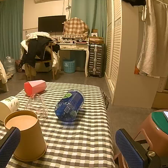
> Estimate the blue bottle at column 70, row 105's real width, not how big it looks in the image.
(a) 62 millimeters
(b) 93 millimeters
(a) 62 millimeters
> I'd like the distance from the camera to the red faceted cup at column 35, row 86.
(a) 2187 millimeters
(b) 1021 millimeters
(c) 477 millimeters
(c) 477 millimeters
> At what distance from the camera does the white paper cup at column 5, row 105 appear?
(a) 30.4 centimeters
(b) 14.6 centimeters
(a) 30.4 centimeters
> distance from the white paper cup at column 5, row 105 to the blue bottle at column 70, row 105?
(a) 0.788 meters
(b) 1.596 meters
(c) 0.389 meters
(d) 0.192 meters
(d) 0.192 meters
